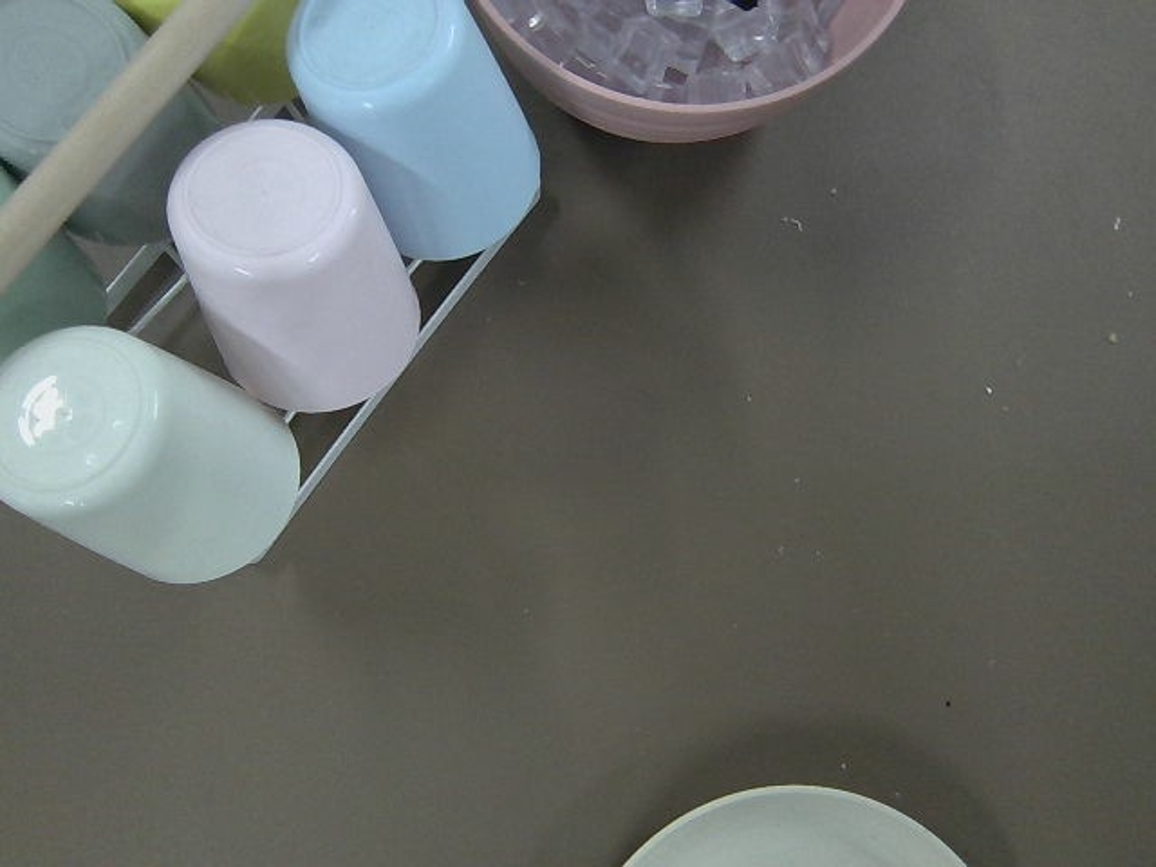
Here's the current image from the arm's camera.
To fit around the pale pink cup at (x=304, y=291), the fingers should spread 0.061 m.
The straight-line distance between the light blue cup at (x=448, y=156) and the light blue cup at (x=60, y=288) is 0.143 m.
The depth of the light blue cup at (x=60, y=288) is 0.290 m.
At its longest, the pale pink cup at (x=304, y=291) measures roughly 0.100 m.
